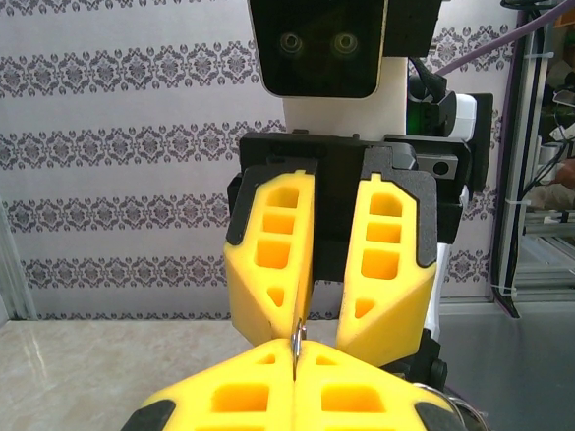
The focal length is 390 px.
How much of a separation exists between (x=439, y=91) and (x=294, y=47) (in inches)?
7.00

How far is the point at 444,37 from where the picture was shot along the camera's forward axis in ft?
2.089

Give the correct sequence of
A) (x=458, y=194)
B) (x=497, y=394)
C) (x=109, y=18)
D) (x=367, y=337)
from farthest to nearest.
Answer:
(x=109, y=18) > (x=497, y=394) > (x=458, y=194) > (x=367, y=337)

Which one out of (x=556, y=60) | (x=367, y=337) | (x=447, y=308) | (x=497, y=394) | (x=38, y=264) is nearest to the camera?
(x=367, y=337)

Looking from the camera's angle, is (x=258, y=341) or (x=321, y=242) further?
(x=321, y=242)

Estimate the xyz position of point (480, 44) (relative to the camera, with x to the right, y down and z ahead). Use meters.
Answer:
(0.320, -0.284, 0.635)

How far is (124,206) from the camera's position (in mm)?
779

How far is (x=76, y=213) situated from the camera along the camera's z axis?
792 millimetres

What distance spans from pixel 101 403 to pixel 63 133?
49.3 cm

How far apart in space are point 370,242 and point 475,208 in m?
0.682

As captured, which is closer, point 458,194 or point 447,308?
point 458,194

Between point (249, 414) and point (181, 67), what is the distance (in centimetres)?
71.1

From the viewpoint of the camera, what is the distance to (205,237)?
2.574 ft

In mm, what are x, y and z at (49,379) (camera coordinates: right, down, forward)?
(-386, 267, 622)

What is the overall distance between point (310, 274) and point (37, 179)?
81.7cm

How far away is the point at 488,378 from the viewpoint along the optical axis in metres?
0.565

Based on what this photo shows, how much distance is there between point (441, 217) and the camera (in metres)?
0.164

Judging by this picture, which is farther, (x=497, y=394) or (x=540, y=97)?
(x=540, y=97)

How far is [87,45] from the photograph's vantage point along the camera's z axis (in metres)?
0.684

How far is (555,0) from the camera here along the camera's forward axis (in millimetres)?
561

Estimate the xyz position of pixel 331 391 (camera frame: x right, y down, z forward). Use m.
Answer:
(0.008, 0.033, 0.072)

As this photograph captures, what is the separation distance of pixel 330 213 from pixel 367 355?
7.5cm

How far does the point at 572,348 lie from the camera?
61.8 cm
